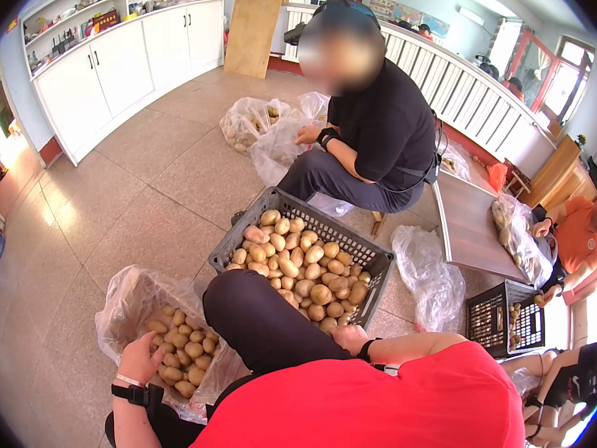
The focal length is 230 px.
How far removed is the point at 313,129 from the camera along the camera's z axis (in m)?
0.75

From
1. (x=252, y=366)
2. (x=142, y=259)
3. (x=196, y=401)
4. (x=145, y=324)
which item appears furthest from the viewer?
(x=142, y=259)

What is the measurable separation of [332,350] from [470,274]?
3.390ft

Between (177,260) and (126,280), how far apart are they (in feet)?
0.89

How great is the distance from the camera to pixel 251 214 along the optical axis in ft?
2.34

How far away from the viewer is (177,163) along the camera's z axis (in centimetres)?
113.5

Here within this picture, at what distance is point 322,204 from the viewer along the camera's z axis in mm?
999

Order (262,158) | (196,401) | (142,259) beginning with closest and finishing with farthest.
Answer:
(196,401)
(142,259)
(262,158)

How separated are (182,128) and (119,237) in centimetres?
84.0

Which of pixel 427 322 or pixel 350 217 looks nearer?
pixel 427 322

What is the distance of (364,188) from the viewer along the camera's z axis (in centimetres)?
72.9

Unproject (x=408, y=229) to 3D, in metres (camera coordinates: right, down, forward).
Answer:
(0.515, 0.026, 0.990)

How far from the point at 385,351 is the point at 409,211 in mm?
899

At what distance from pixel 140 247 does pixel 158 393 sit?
30.14 inches

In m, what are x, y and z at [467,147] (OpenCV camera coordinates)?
(1.531, -0.698, 1.576)

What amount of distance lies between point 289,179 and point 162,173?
82.8 cm

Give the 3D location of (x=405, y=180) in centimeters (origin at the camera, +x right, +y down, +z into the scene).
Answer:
(36.0, -14.8, 70.7)

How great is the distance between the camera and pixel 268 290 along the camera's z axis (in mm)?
423

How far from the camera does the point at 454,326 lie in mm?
820

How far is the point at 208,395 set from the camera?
472mm

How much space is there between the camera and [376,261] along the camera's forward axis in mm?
741

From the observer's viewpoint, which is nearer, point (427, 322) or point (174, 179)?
point (427, 322)

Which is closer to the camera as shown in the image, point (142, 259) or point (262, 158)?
point (142, 259)
